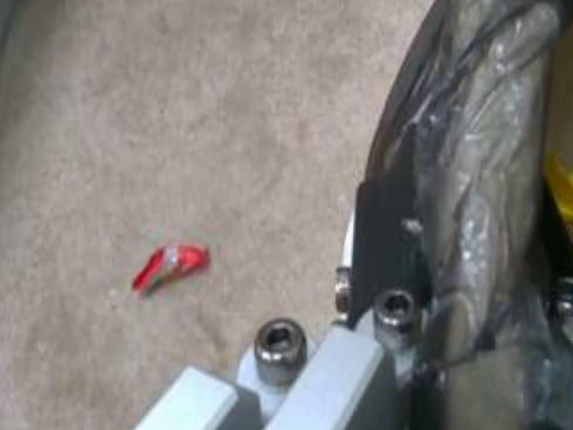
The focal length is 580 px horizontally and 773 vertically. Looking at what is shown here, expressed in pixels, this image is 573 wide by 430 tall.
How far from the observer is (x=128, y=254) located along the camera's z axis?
2.112ft

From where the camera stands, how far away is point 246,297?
59.5 centimetres

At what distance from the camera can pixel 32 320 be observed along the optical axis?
616 millimetres

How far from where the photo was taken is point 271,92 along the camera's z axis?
2.445ft

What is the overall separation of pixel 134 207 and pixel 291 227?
179mm

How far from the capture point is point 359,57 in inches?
29.91

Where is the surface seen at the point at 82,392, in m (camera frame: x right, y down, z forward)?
(-0.183, 0.120, 0.569)

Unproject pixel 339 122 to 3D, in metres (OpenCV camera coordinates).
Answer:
(0.065, -0.084, 0.702)

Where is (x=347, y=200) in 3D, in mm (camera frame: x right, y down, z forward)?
(69, -12, 641)

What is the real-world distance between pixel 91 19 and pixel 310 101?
350 mm

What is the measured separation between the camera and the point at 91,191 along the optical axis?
694mm

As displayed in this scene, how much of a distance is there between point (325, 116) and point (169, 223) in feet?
0.67

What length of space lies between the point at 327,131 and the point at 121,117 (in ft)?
0.85

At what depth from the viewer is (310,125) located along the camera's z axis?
706mm

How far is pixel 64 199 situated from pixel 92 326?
14.4 centimetres

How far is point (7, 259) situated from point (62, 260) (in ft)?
0.19

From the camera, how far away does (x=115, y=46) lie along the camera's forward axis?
830mm

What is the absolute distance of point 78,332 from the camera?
0.60 metres
